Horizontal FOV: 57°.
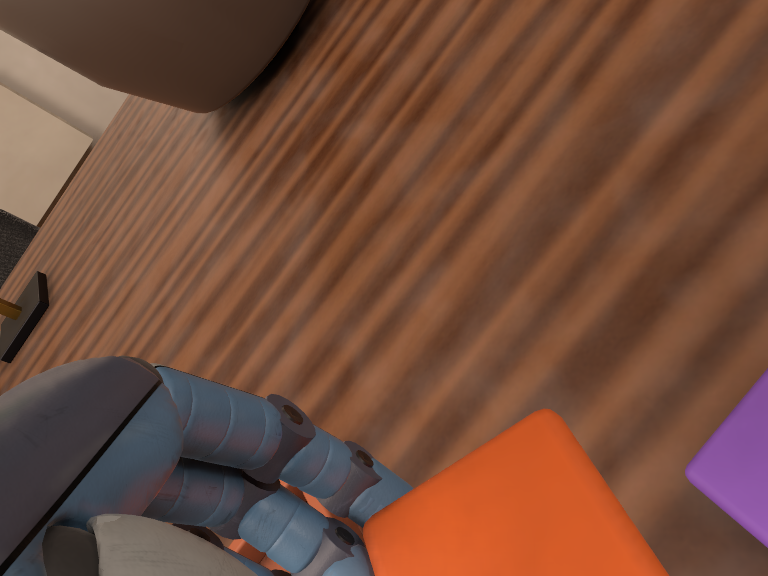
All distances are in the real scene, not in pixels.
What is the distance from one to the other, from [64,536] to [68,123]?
3608mm

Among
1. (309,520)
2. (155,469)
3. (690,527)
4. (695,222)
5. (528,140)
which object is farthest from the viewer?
(528,140)

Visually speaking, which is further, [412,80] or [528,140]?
[412,80]

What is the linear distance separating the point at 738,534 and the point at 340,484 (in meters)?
0.164

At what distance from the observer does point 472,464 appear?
0.486ft

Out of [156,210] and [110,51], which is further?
[156,210]

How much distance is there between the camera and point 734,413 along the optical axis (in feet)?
0.751

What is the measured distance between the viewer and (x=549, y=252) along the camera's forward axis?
1.178 feet

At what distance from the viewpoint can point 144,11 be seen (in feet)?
2.006

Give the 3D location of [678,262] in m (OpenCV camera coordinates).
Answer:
(0.126, -0.011, 0.304)

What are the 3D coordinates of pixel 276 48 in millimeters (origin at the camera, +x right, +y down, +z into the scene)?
(-105, -234, 693)

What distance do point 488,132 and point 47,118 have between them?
10.745 feet

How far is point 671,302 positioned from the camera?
29.8 centimetres

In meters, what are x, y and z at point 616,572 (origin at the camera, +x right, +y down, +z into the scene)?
(0.039, 0.048, 0.120)

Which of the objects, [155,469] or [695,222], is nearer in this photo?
[155,469]

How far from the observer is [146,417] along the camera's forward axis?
102 millimetres

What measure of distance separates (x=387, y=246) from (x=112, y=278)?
1.560ft

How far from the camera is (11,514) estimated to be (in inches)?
2.77

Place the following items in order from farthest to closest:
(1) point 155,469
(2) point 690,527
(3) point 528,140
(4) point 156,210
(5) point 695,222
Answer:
(4) point 156,210, (3) point 528,140, (5) point 695,222, (2) point 690,527, (1) point 155,469

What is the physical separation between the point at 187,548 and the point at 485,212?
13.61 inches

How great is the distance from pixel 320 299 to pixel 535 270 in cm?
17.7

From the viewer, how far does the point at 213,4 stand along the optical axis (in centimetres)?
62.9

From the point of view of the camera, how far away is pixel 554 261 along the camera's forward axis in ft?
1.161
